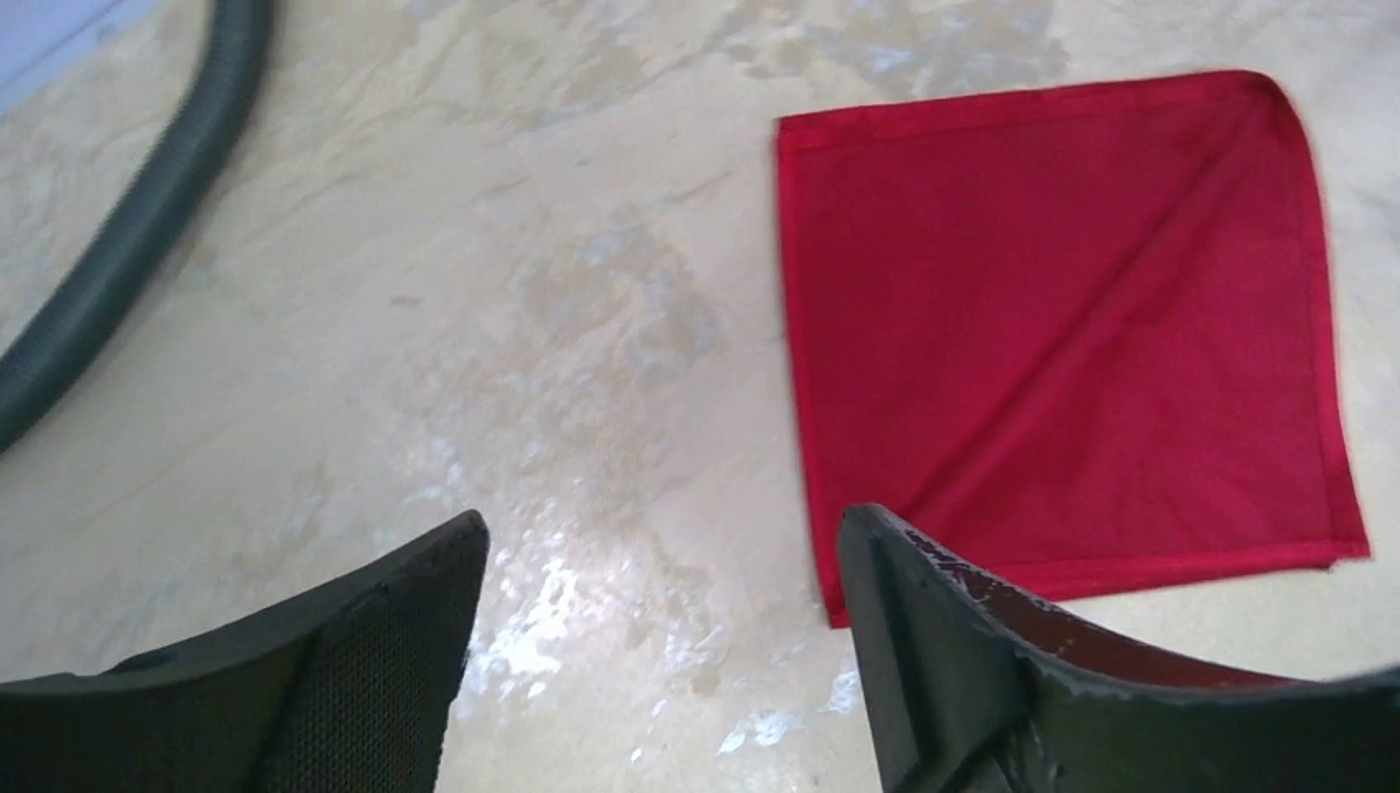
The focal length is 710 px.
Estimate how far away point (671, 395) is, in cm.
32.5
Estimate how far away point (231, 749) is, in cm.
6.9
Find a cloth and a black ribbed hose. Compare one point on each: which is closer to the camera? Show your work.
Cloth: pixel (1057, 248), depth ≈ 33.3 cm
Black ribbed hose: pixel (70, 329), depth ≈ 29.6 cm
Depths: 29.6 < 33.3
Closer to the camera: black ribbed hose
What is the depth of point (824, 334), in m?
0.328
